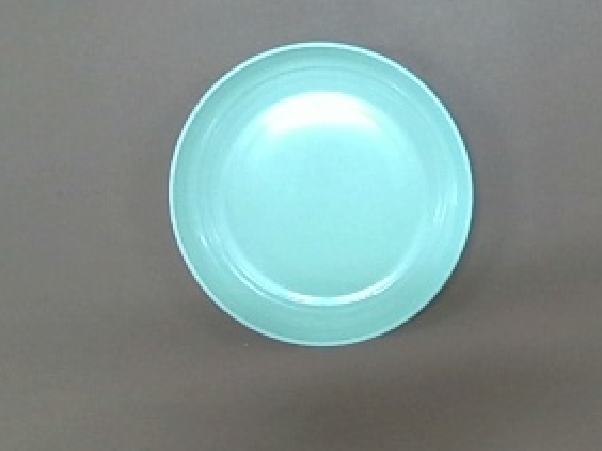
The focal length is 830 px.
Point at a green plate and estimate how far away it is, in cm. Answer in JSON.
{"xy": [321, 163], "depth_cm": 54.6}
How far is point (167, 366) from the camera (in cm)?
57.9
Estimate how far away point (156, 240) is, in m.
0.567
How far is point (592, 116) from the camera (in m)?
0.546
